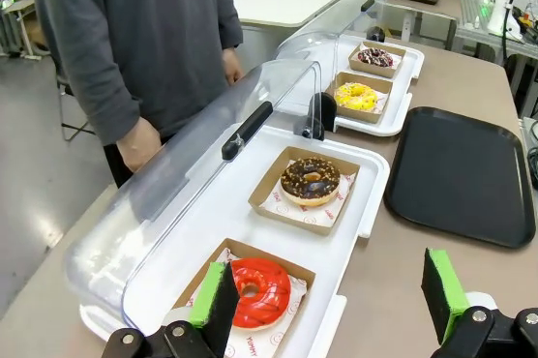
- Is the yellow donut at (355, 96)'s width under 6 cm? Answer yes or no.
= no
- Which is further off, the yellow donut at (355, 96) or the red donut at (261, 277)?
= yellow donut
